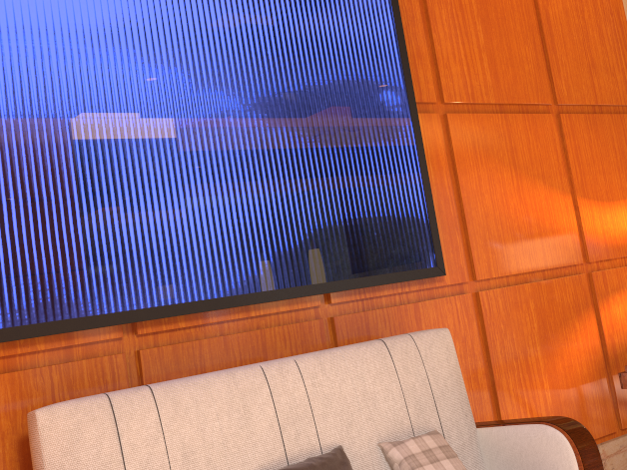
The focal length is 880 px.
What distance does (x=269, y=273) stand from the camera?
3.18m

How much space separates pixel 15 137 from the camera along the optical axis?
2.72 m

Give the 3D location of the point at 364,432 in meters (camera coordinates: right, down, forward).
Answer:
(0.17, 0.65, 3.00)

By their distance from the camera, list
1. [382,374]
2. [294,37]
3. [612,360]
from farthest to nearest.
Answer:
[612,360]
[294,37]
[382,374]

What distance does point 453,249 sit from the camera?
12.5ft

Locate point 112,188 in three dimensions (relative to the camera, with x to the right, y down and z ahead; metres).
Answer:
(-0.65, -0.15, 2.88)

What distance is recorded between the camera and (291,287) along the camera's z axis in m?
3.22

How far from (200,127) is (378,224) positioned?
85cm

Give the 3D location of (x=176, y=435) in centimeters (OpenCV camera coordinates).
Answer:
(-40, 58, 264)

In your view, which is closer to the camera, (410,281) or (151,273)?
(151,273)

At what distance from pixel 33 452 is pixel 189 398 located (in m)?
0.47

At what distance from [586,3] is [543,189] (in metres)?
1.18

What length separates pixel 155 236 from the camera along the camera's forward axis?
2.94 meters

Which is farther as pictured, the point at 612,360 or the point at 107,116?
the point at 612,360

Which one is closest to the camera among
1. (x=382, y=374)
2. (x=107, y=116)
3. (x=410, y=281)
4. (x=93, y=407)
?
(x=93, y=407)

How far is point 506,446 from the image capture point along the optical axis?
3.19 m

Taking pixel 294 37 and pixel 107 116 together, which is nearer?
pixel 107 116

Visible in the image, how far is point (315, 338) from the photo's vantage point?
3.32 m

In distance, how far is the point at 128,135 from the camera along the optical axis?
9.64 ft

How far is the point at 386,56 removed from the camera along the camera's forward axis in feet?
12.1

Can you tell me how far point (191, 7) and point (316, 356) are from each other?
1320 mm

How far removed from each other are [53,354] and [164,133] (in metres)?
0.81

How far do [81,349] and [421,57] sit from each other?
1.98 metres
